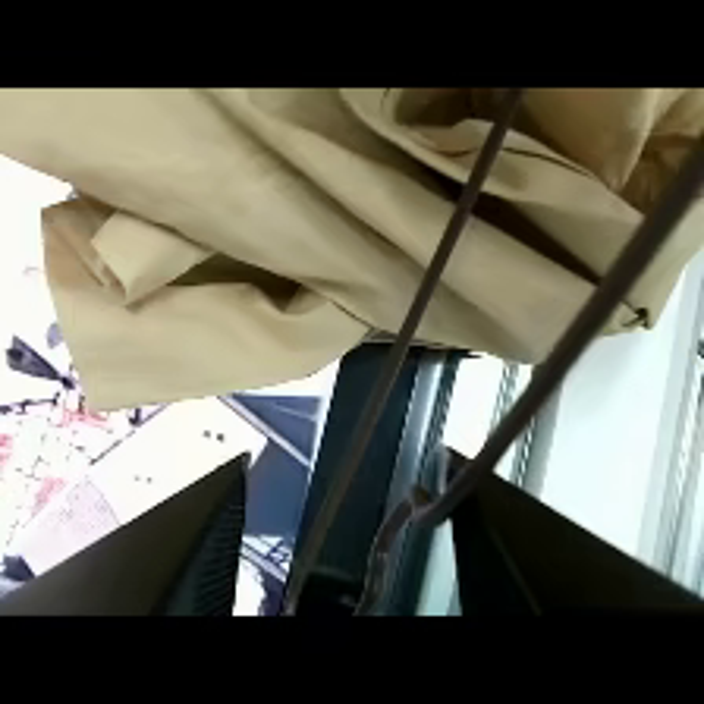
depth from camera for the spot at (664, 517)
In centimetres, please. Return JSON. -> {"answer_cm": 36.2}
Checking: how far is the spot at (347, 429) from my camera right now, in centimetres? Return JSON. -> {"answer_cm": 29.8}
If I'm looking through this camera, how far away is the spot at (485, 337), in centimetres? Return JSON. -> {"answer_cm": 26.2}
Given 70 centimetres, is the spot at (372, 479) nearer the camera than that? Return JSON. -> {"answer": true}
